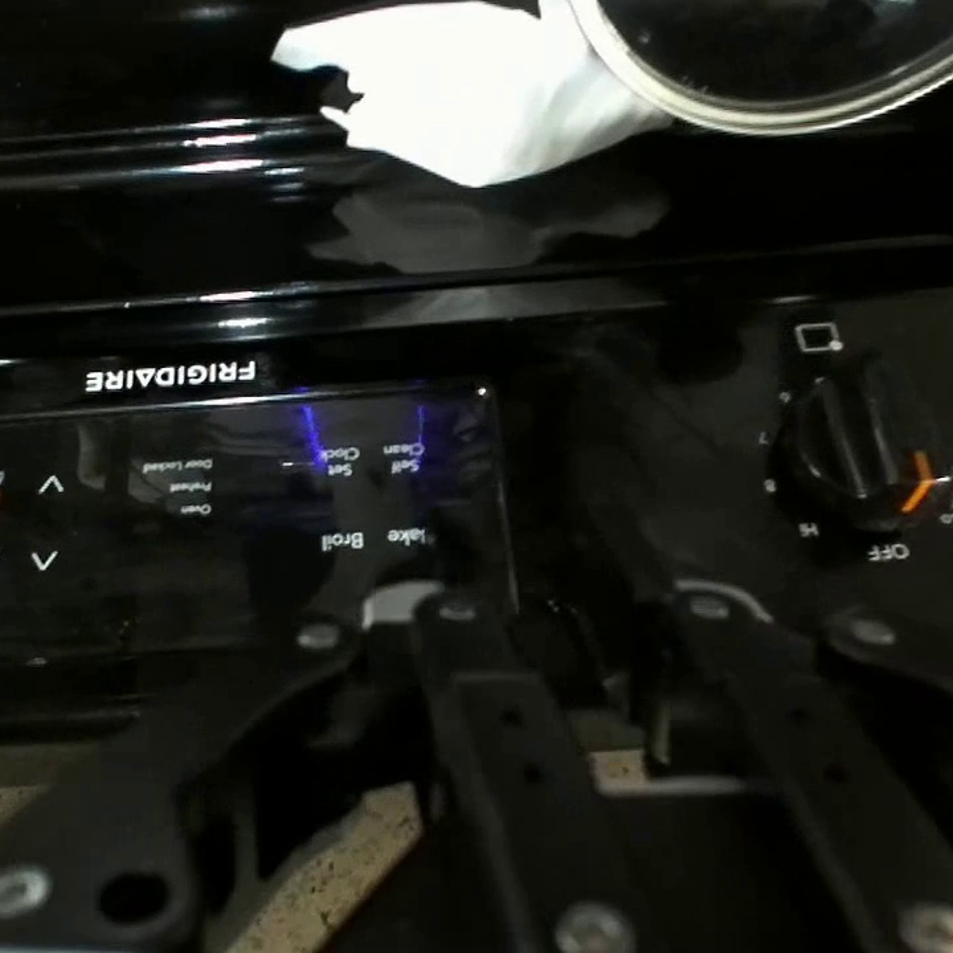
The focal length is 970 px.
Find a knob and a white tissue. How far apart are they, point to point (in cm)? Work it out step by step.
Knob: at (858, 438), depth ≈ 30.8 cm
White tissue: at (445, 101), depth ≈ 44.1 cm
Difference in the image plane ≈ 19.9 cm
Depth difference = 44.1 - 30.8 = 13.3 cm
Distance = √(difference in the image plane² + depth difference²) = √(19.9² + 13.3²) = 23.9 cm
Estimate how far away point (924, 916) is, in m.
0.070
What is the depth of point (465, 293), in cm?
38.8
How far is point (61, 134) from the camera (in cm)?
46.8
